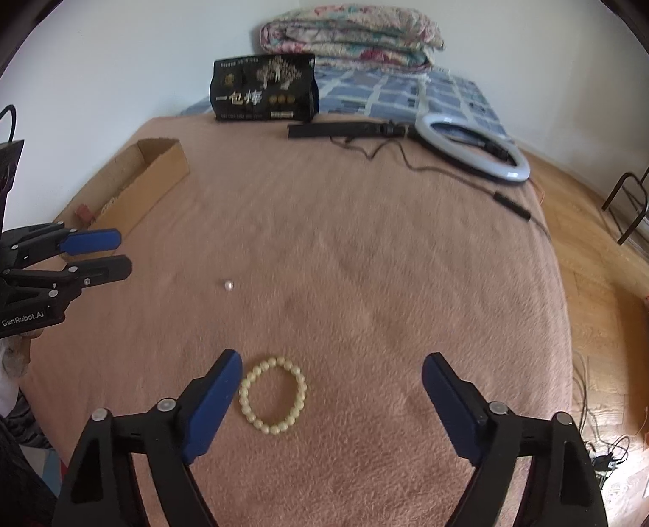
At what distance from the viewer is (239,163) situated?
0.388m

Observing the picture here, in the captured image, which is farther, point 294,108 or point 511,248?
point 294,108

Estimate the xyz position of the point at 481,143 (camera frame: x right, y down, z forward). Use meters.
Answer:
(0.352, -0.279, 0.470)

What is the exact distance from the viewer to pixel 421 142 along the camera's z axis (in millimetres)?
415

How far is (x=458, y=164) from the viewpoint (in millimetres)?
372

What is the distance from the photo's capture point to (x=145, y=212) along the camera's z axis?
1.067ft

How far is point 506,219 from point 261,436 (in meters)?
0.397

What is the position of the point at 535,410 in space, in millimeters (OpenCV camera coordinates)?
(205, 139, 160)

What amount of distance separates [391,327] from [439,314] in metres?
0.050

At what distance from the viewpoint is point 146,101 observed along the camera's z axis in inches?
20.77

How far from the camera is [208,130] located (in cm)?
48.2

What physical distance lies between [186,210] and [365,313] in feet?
0.914

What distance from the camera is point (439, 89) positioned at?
76.3 centimetres

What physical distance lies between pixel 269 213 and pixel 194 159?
0.777 ft

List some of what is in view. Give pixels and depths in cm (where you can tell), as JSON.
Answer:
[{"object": "bead bracelet", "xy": [272, 395]}, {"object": "pink blanket", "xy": [370, 283], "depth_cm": 24.9}]

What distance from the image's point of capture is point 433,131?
39.2cm

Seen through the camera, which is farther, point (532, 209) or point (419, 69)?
point (419, 69)

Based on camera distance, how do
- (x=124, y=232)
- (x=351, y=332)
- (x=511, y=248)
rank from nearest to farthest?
(x=351, y=332) → (x=511, y=248) → (x=124, y=232)
